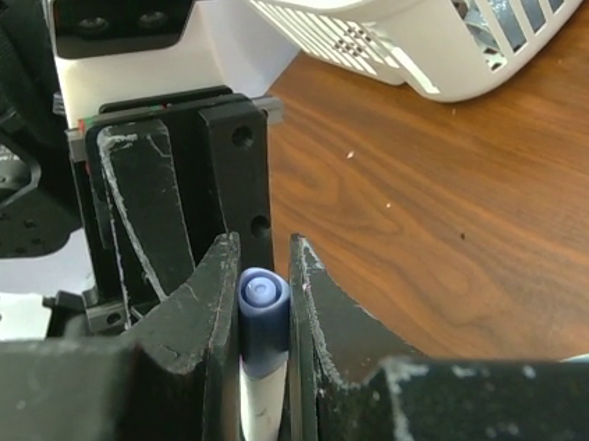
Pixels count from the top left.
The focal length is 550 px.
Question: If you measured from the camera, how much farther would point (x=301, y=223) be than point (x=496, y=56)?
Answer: About 108 millimeters

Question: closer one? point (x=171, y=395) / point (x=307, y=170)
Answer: Point (x=171, y=395)

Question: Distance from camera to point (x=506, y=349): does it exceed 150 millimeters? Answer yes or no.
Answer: Yes

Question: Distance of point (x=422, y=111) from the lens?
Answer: About 517 millimeters

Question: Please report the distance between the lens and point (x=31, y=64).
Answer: About 221 millimeters

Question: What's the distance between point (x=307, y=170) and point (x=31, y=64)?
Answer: About 384 millimeters

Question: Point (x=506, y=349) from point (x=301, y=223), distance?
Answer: About 241 millimeters

